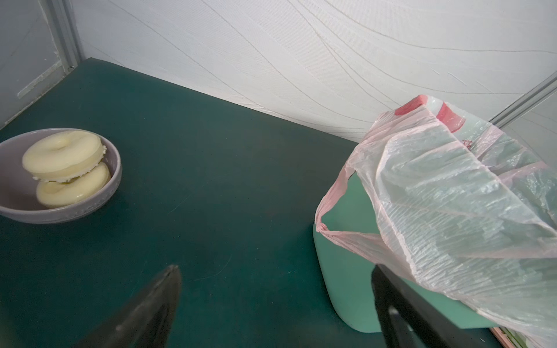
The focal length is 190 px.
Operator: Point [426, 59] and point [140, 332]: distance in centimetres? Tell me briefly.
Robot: Roughly 68.9 centimetres.
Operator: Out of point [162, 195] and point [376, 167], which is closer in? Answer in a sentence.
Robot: It's point [376, 167].
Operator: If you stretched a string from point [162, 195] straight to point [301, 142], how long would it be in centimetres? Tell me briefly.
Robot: 34.5 centimetres
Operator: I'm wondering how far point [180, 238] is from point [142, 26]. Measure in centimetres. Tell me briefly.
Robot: Best guess: 38.9 centimetres.
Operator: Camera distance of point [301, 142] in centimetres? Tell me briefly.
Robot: Approximately 52.2 centimetres.
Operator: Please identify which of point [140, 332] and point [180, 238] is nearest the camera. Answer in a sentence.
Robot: It's point [140, 332].
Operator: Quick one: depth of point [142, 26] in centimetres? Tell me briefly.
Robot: Somewhere near 38.2 centimetres.
